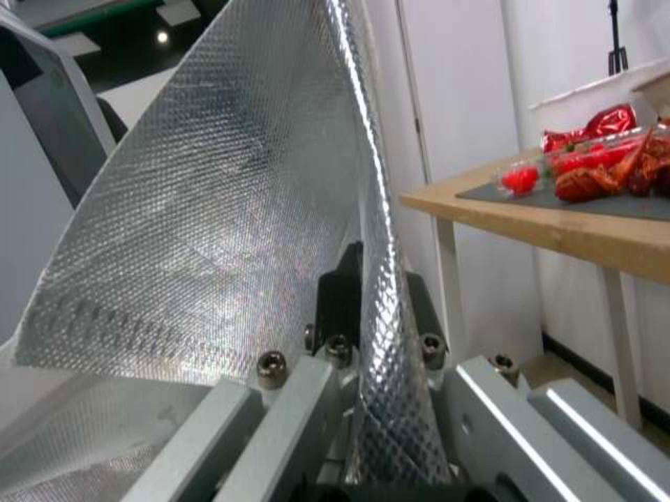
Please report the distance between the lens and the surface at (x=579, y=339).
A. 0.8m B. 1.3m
B.
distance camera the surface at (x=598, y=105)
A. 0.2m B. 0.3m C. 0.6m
C.
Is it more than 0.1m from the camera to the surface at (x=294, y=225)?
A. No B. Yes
B.
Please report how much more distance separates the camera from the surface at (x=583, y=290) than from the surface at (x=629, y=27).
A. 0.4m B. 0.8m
A.
